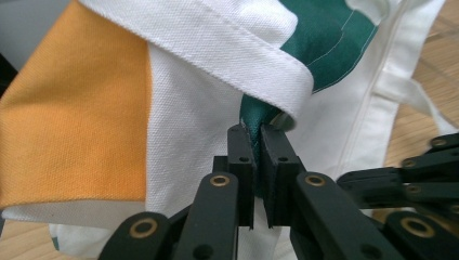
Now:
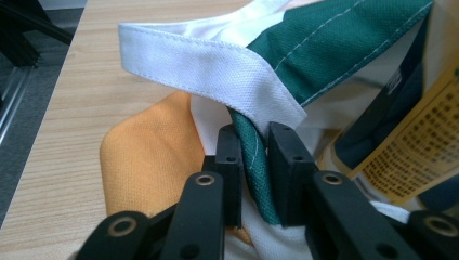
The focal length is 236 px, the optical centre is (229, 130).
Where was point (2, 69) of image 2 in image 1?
out of view
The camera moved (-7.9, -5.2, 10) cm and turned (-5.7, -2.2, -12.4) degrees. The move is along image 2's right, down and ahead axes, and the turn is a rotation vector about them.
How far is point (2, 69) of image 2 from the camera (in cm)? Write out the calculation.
Same point in image 1: out of view, so can't triangulate
Depth ≈ 103.2 cm
